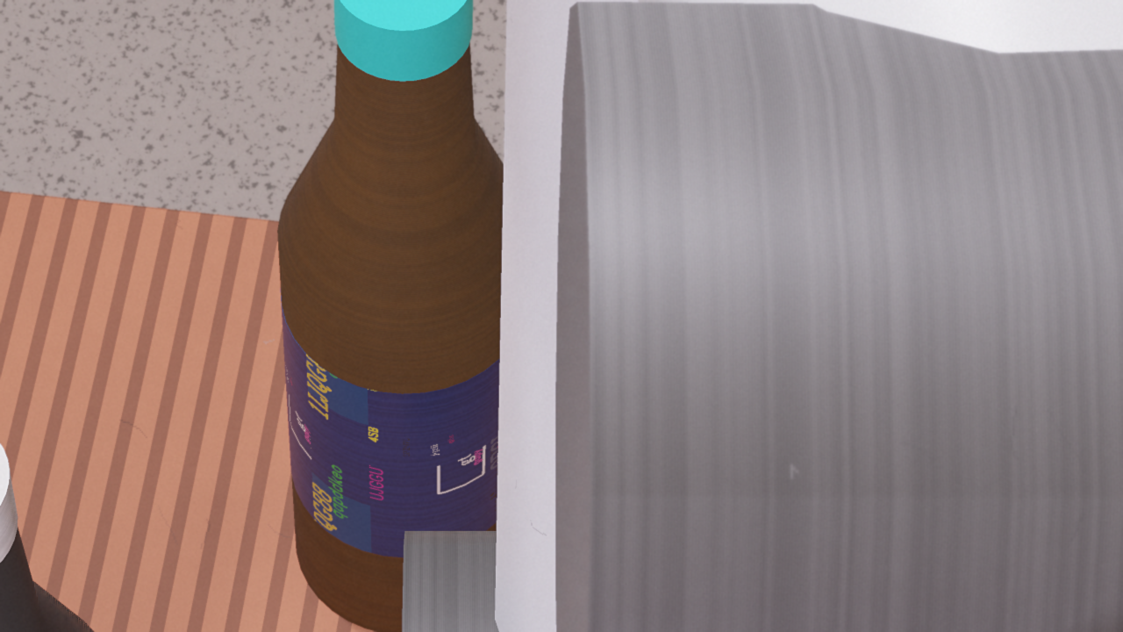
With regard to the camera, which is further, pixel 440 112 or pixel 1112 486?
pixel 440 112

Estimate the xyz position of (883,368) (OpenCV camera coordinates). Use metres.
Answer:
(0.034, 0.006, 0.373)

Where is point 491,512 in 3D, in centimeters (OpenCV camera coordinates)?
(-1.8, 5.0, 88.4)

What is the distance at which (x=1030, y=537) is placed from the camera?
14.66 inches

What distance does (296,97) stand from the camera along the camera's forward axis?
7.288 ft

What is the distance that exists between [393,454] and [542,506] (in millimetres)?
246

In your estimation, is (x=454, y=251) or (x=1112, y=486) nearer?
(x=1112, y=486)

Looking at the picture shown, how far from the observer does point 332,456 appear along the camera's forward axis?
0.856 metres

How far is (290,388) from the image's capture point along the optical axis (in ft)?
2.804

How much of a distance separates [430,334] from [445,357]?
1.1 centimetres

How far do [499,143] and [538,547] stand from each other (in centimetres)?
160.5

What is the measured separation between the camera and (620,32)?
15.83 inches

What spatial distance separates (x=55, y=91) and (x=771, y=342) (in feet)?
6.175

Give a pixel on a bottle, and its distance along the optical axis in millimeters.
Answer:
[392, 307], 798 millimeters

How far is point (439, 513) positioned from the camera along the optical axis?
86.9 cm

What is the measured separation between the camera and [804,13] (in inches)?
16.05

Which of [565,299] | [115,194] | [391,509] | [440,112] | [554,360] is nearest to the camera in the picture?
[565,299]

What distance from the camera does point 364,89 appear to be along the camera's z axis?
2.483 ft
